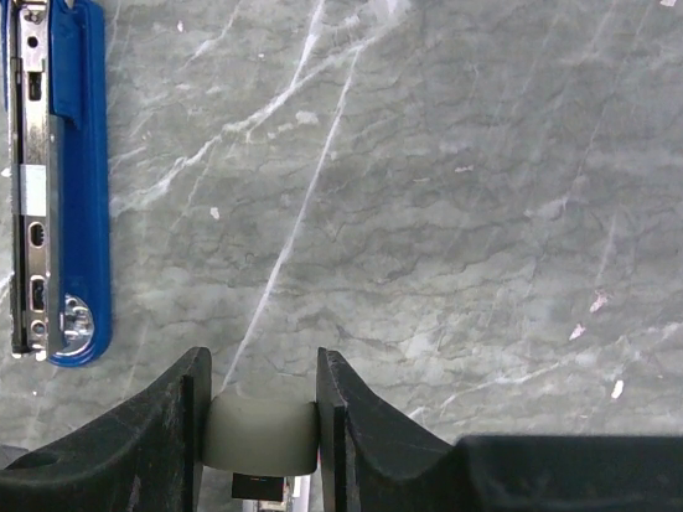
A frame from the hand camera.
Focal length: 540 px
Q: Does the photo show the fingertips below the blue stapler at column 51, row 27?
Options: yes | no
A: yes
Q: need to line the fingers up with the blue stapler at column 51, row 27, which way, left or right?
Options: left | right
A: left
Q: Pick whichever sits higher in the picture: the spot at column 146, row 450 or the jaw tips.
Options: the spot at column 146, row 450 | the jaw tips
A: the jaw tips
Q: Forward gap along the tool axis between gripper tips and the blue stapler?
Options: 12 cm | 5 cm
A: 12 cm
